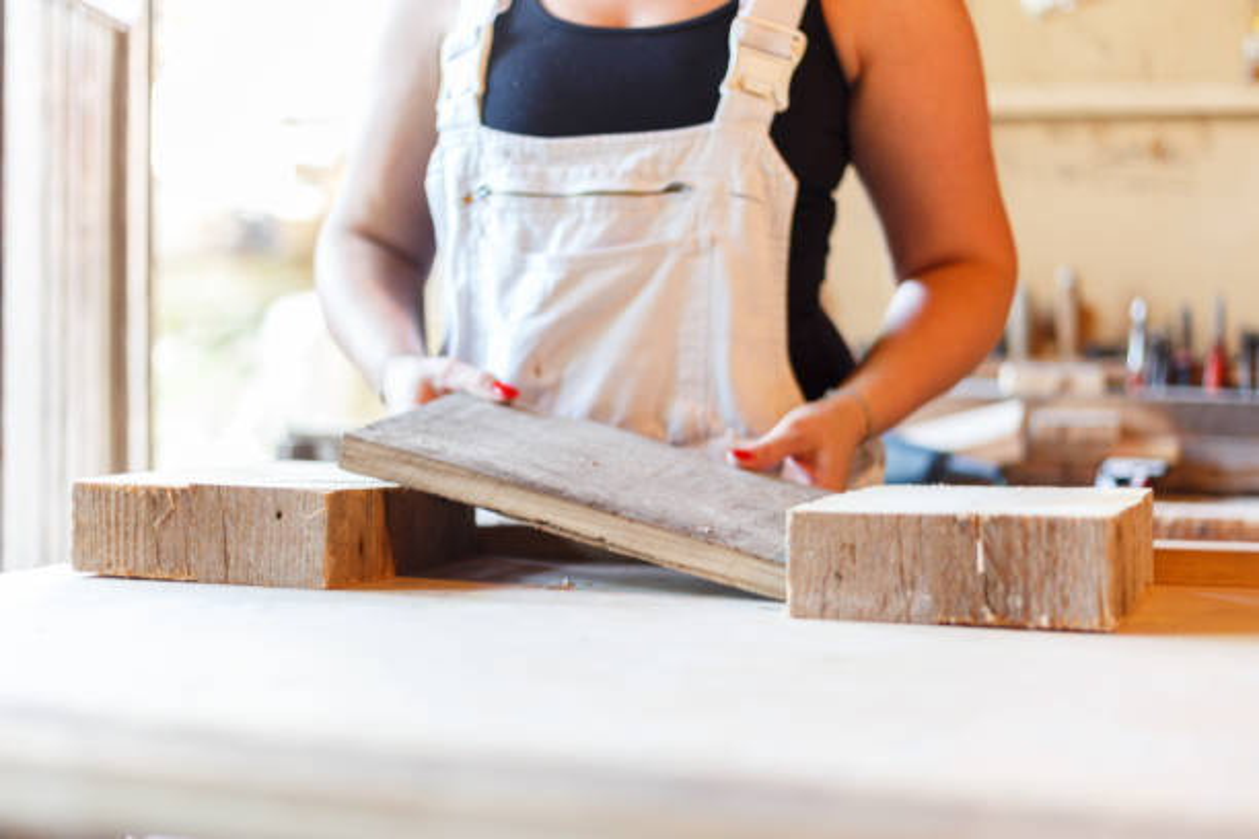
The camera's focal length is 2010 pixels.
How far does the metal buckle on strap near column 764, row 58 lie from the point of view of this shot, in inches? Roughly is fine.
About 60 in.
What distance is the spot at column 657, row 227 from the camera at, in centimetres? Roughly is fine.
About 156 cm.
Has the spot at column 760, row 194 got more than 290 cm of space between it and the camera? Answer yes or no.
No.
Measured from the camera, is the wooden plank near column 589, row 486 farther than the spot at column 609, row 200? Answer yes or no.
No.
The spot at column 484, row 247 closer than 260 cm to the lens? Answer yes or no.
Yes.
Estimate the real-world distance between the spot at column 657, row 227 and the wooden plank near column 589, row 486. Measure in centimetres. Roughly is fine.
About 40 cm.
